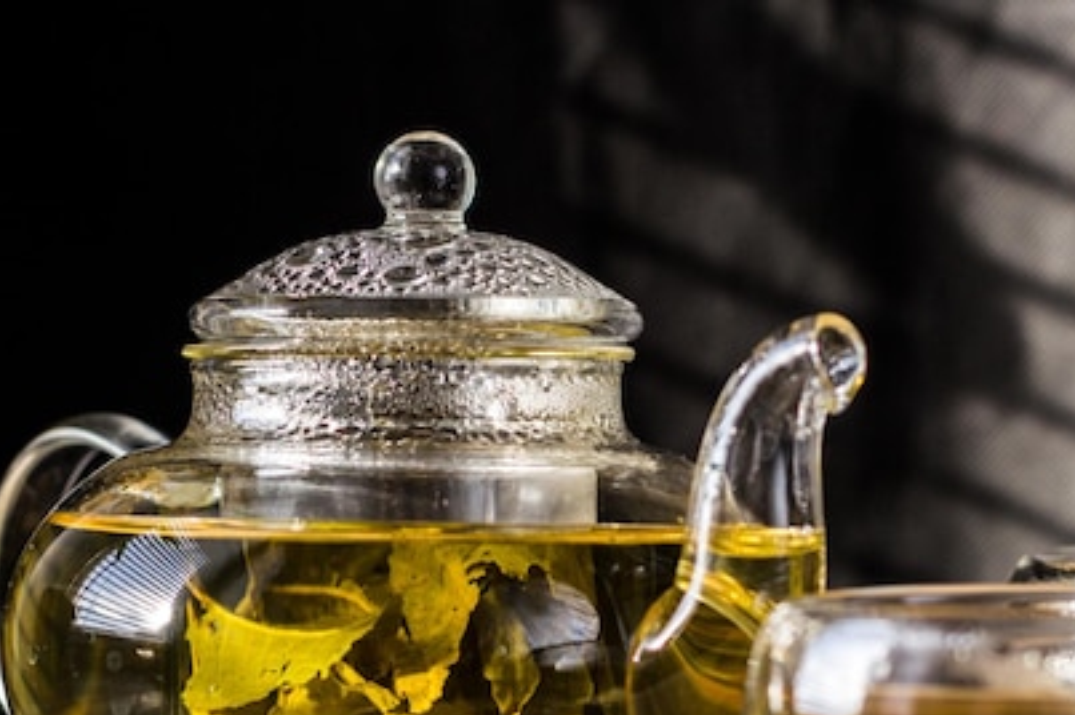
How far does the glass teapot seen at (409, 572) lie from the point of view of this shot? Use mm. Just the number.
665

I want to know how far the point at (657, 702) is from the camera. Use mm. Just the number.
670

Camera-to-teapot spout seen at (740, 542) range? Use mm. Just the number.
671

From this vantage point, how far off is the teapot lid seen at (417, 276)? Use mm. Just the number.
692

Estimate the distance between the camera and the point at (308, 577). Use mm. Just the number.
668

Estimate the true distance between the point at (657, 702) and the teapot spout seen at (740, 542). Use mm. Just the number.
33

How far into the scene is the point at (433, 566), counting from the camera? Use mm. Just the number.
667

